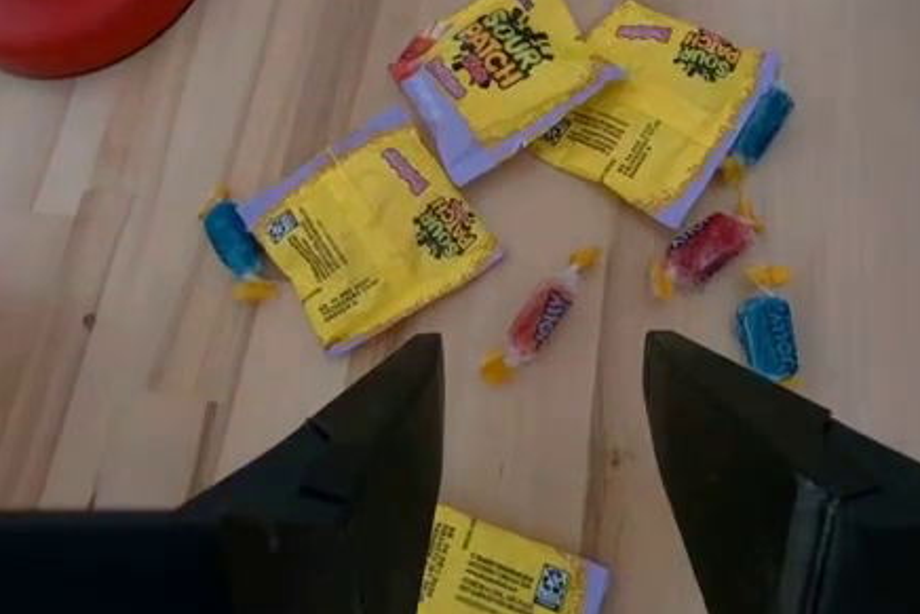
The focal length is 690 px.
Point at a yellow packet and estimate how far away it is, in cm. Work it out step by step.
Location: (372, 233)
Opposite edges: (293, 283), (448, 181)
Span in the image = √((448 − 293)² + (283 − 181)²) = 186 px
Real span ≈ 7.2 cm
Distance from the camera = focal length × real span / span in the image = 690 × 7.2 / 186 = 26.7 cm
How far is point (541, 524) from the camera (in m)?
0.234
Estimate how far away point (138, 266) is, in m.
0.288
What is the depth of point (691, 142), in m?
0.254
